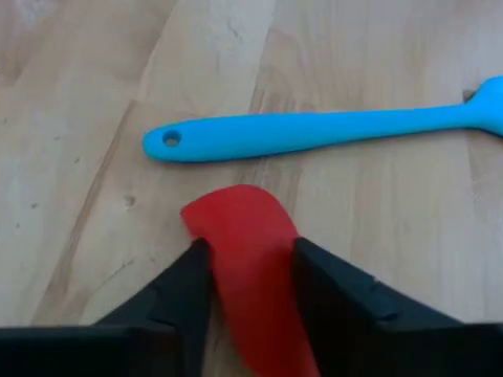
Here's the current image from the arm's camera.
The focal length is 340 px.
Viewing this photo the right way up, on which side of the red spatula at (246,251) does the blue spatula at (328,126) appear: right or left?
right
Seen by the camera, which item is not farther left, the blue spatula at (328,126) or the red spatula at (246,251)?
the blue spatula
